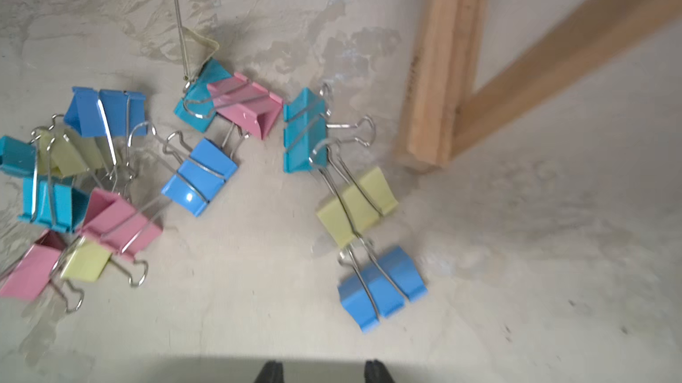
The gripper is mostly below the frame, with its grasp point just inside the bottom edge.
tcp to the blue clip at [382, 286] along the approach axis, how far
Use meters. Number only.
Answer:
0.092
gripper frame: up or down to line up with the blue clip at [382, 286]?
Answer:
down
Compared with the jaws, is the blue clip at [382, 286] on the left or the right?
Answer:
right
